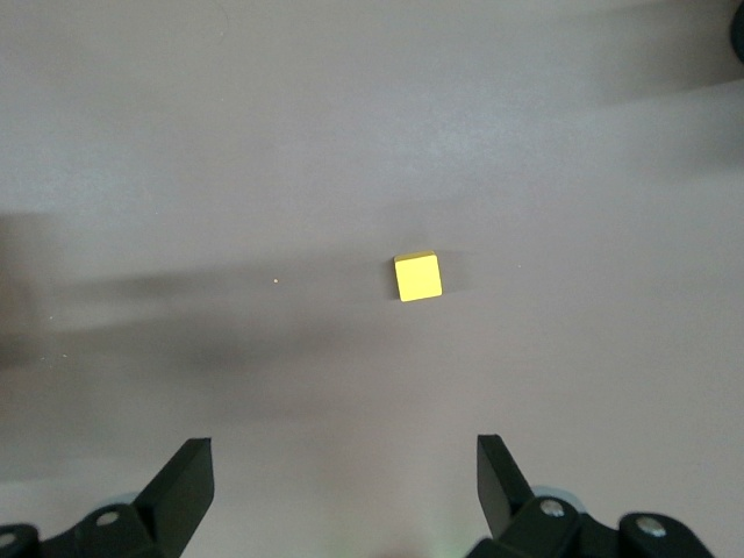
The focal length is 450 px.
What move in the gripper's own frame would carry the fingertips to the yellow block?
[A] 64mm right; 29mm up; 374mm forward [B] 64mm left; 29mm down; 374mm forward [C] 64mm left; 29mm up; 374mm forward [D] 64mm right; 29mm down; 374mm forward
A
